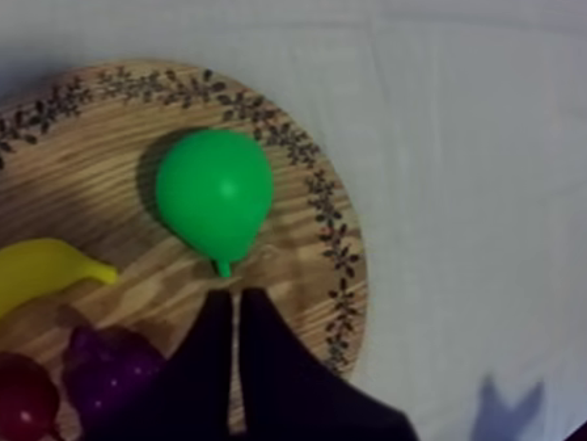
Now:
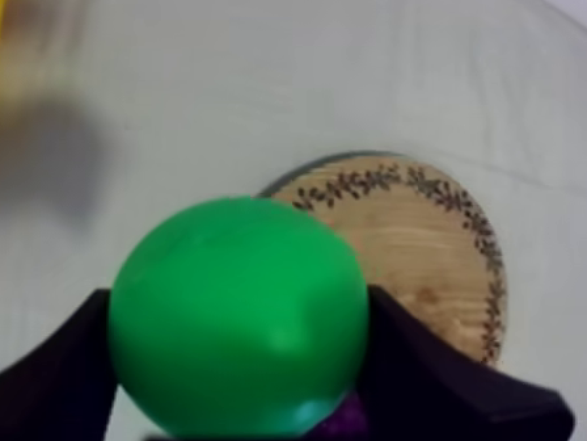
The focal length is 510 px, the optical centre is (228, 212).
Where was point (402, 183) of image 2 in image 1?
[97, 97]
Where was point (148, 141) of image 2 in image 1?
out of view
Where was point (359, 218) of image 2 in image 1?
[50, 167]
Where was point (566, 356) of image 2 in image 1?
[478, 235]
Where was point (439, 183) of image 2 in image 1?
[158, 75]
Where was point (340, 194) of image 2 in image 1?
[8, 147]
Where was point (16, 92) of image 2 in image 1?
out of view
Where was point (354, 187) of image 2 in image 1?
[24, 129]
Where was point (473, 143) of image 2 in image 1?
[207, 6]
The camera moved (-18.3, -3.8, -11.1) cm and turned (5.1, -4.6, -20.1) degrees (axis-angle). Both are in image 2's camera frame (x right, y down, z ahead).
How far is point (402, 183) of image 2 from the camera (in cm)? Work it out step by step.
In image 1: (97, 97)
Lens distortion: too large to triangulate
Depth ≈ 42.3 cm
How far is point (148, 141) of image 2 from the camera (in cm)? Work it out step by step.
In image 1: out of view, so can't triangulate
Depth ≈ 38.4 cm
